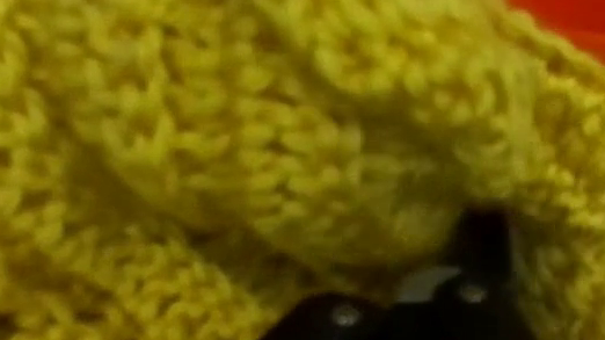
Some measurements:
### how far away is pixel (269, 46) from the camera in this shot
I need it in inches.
Approximately 5 in

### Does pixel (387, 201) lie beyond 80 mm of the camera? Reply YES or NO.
YES

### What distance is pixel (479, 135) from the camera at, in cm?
Approximately 12 cm

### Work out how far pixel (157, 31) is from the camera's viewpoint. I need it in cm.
Approximately 13 cm

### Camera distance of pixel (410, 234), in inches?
Approximately 5 in

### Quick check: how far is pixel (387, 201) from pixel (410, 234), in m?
Approximately 0.01 m

